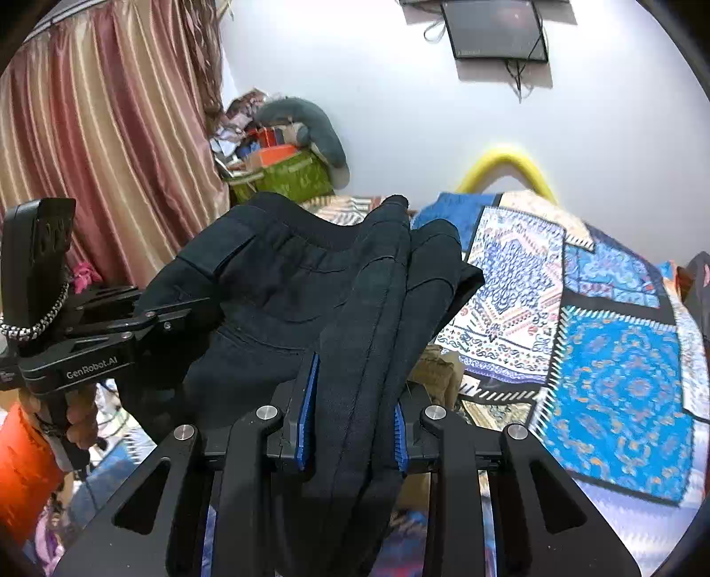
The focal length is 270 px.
the point at x=286, y=146 range from camera (inches): 50.8
camera-to-point at x=573, y=330 distance (inches): 10.3
range to the point at x=569, y=372 (inches): 8.3
the point at x=351, y=90 vs the point at x=340, y=167 farther: point at x=340, y=167
deeper object, the point at x=165, y=123 vs the point at x=318, y=524: point at x=165, y=123
estimated 3D distance, the point at x=351, y=90 to the point at x=286, y=146 (inches): 18.3
